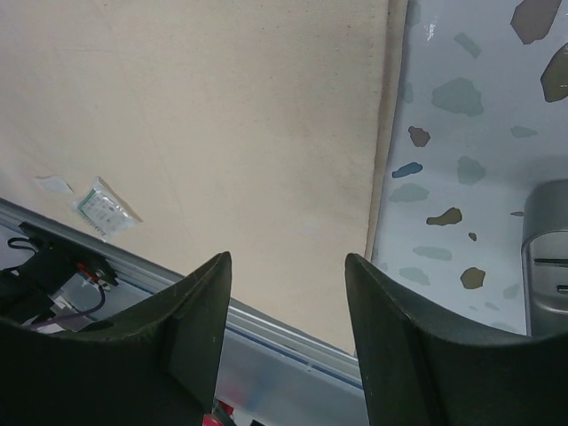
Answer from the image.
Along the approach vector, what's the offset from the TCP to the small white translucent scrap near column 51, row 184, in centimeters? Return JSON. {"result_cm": 19.7}
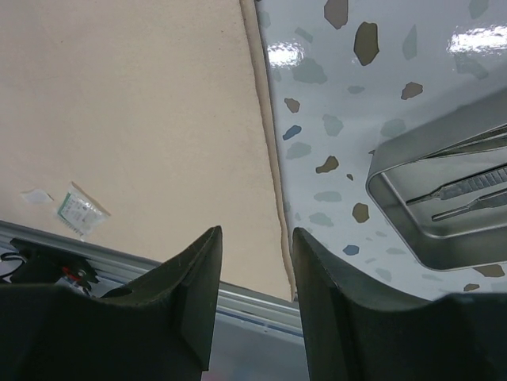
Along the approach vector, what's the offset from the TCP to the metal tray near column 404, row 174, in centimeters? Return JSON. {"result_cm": 5.4}
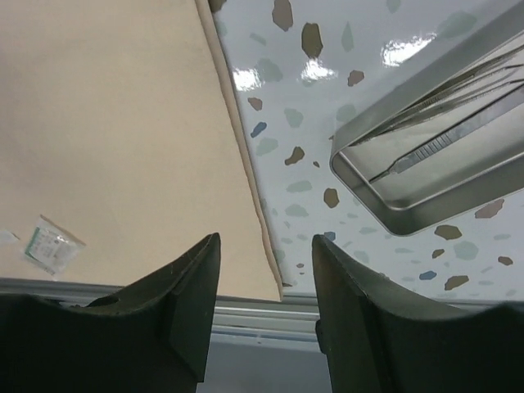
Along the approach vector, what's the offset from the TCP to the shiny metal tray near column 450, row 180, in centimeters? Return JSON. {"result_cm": 7.5}
